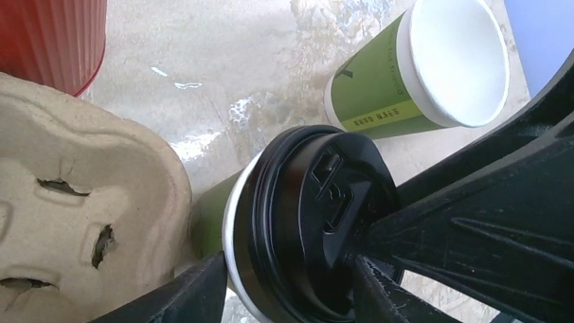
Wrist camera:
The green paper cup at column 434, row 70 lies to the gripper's right.
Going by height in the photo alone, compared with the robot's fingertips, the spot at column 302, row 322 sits lower.
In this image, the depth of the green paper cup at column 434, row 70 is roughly 20.5 centimetres.
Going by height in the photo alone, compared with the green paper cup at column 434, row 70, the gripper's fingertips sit lower.
